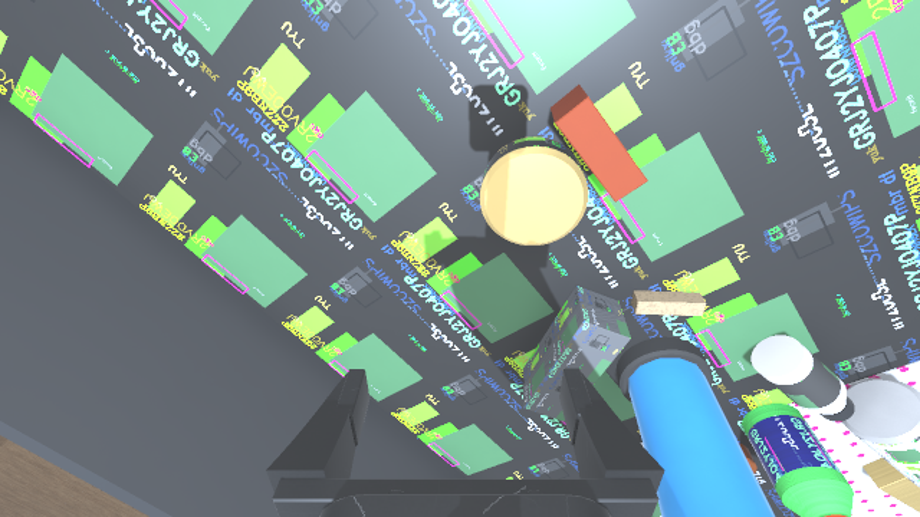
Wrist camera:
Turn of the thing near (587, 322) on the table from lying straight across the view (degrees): 71 degrees
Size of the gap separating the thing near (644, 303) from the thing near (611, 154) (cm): 12.1 cm
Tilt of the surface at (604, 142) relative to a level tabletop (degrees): 0 degrees
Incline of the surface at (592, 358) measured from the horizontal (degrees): 0 degrees
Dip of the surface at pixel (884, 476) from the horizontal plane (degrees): 89 degrees
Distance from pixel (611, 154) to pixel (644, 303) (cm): 16.5 cm
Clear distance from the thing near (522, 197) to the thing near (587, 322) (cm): 7.1 cm
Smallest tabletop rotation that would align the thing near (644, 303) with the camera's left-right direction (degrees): 3 degrees
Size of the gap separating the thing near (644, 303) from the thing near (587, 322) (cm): 1.2 cm
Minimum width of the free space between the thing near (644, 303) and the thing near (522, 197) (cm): 10.5 cm
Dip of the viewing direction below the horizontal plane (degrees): 58 degrees
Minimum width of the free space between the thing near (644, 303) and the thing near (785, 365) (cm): 8.1 cm
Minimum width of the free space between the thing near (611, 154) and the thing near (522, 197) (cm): 0.7 cm
